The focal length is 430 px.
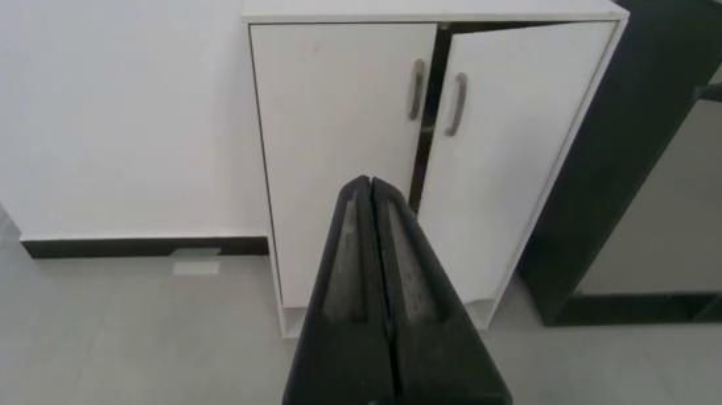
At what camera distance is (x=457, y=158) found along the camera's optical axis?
0.815 metres

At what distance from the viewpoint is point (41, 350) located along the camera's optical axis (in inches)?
42.24

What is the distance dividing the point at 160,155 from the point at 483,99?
0.820 meters

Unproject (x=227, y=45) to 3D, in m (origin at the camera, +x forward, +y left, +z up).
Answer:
(0.933, 0.296, 0.346)

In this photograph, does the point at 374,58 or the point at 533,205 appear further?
the point at 533,205

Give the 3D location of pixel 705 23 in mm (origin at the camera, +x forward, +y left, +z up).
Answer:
(747, -571, 298)

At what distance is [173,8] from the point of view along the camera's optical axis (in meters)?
0.869

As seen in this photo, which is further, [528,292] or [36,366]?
[528,292]

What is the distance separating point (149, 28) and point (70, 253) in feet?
2.674

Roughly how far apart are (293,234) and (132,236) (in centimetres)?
70.0

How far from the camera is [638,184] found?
2.982 feet

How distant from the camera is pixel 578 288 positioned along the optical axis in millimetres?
1147

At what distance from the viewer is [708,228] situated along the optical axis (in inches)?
42.01

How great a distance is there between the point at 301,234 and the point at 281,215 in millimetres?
68

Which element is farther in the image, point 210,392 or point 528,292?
point 528,292

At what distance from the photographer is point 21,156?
105.1 centimetres

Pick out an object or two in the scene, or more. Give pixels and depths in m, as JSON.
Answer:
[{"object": "cabinet", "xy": [350, 124], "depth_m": 0.726}]

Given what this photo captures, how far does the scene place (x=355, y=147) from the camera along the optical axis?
760mm
